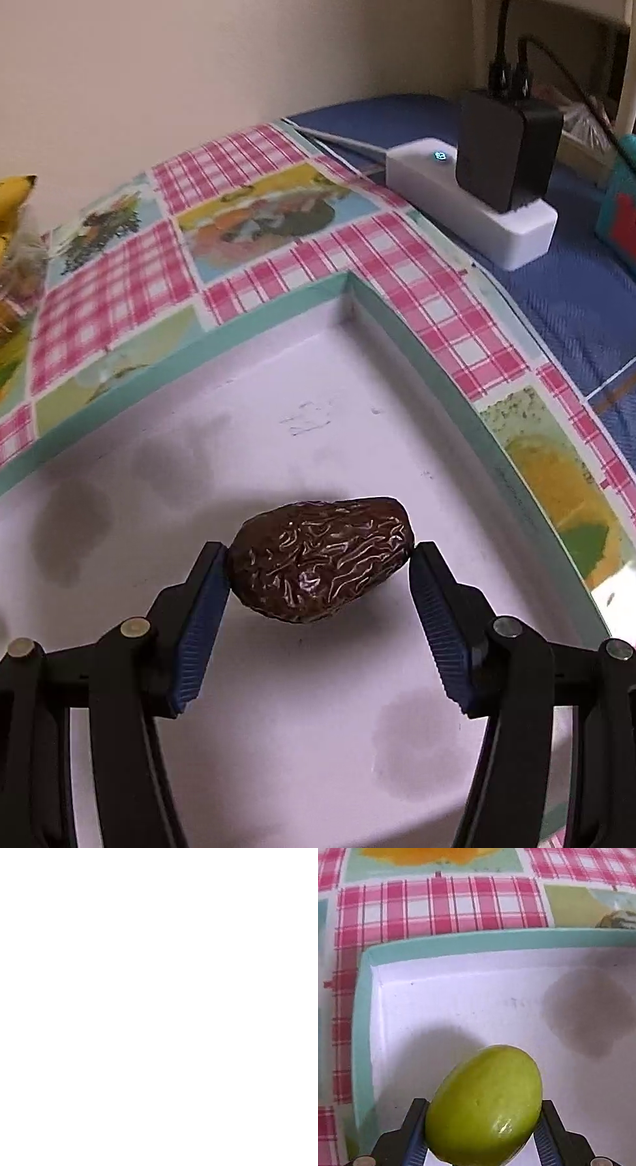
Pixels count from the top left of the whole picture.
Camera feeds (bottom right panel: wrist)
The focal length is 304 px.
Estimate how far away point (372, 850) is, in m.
0.170
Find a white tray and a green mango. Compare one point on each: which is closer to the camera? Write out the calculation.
White tray: pixel (572, 940), depth ≈ 14.4 cm
Green mango: pixel (484, 1116), depth ≈ 9.0 cm
Comparison: 9.0 < 14.4
Answer: green mango
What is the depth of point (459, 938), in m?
0.128
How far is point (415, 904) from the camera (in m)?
0.159
